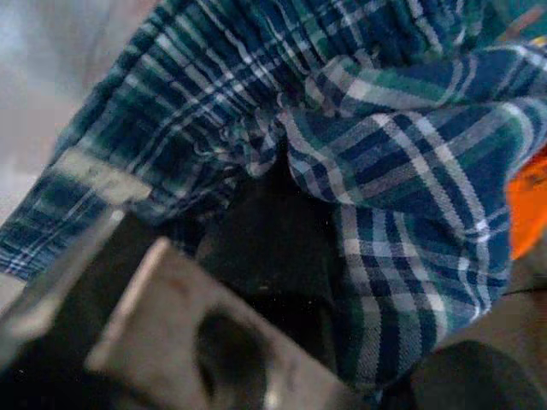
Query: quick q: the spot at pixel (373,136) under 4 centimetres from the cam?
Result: no
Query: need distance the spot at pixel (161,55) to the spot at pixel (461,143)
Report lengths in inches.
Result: about 3.2 inches
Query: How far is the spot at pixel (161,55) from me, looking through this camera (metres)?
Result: about 0.099 metres
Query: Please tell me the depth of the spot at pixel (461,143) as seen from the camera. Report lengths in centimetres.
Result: about 6.9 centimetres
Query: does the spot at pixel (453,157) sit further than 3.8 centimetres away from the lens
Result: yes
